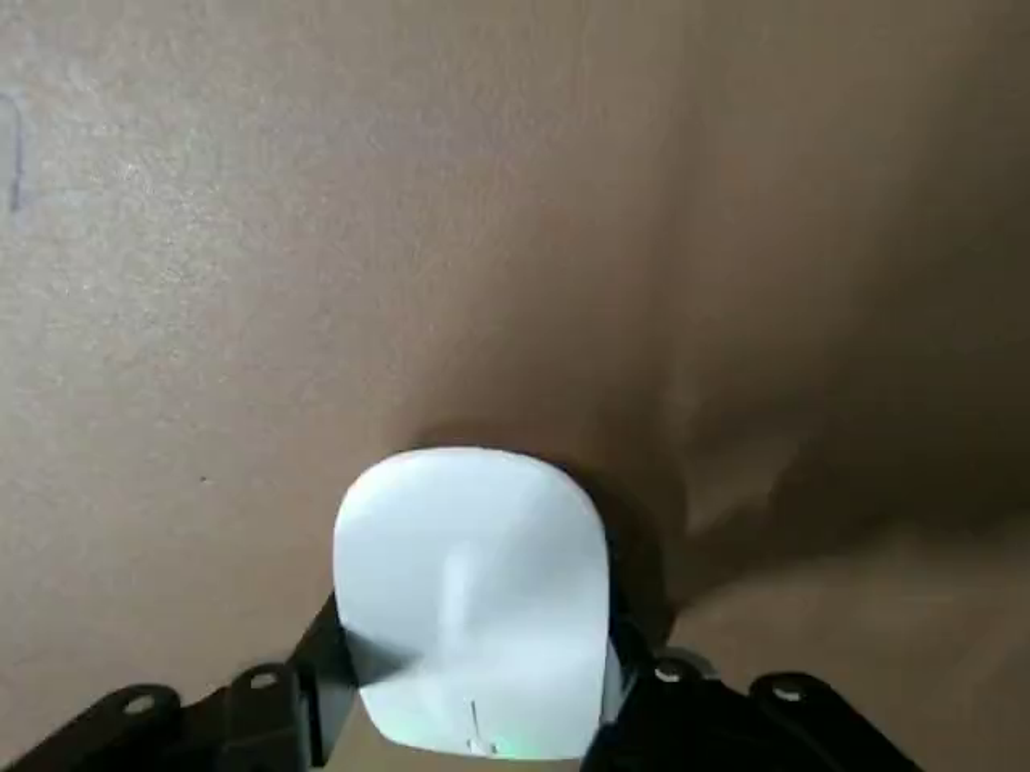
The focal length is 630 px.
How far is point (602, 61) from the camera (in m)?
0.085
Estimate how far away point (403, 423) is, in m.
0.124
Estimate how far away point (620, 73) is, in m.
0.086
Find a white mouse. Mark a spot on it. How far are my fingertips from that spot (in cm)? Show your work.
Where the fingertips would meet: pixel (482, 607), depth ≈ 15.6 cm
White mouse: pixel (470, 554), depth ≈ 12.7 cm
Forward = object depth − fingertip depth = 12.7 − 15.6 = -2.9 cm
Right of the fingertips ≈ -0.1 cm
Down from the fingertips ≈ -2.1 cm
Distance = √(forward² + right² + down²) = √((-2.9)² + (-0.1)² + (-2.1)²) = 3.6 cm
